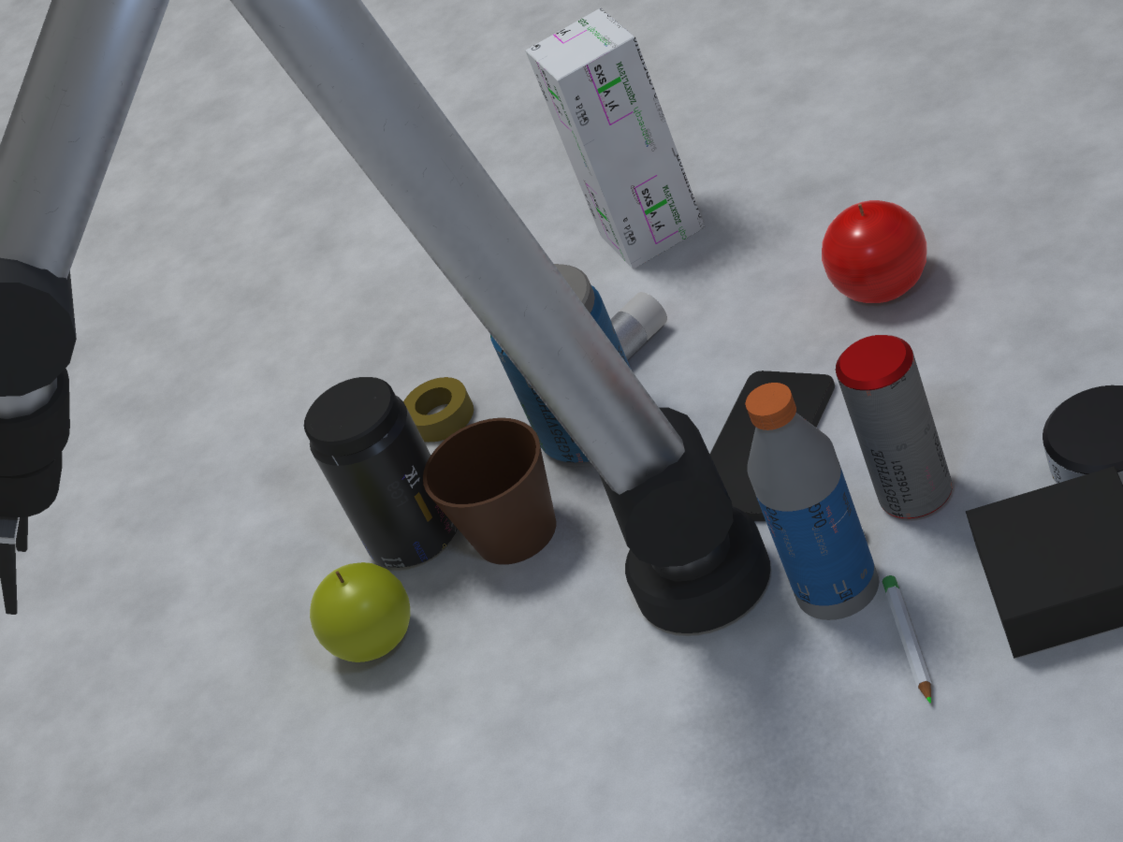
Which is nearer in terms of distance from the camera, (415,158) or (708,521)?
(415,158)

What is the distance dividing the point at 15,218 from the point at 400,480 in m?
0.502

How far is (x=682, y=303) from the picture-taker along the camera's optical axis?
70.84 inches

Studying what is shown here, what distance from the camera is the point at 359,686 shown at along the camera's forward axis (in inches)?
63.05

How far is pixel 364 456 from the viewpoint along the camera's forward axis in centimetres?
159.7

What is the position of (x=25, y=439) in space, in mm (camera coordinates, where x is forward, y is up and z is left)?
(1257, -10, 306)

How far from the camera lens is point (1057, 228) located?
1.714 metres

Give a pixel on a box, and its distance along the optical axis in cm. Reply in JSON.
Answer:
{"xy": [616, 137], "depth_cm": 177.8}

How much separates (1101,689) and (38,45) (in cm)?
74.9

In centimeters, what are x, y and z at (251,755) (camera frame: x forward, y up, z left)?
(158.7, -24.1, 22.3)

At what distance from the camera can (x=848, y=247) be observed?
65.96 inches

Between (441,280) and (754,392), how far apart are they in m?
0.580

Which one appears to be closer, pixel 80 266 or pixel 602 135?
pixel 602 135

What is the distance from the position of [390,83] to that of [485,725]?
1.633 feet

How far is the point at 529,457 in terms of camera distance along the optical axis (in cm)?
164.9

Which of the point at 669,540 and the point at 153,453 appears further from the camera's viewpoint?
the point at 153,453

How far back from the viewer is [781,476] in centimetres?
141.5

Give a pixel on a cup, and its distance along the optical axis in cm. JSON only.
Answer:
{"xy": [487, 474], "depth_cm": 167.0}

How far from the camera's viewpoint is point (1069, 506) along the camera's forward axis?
57.11 inches
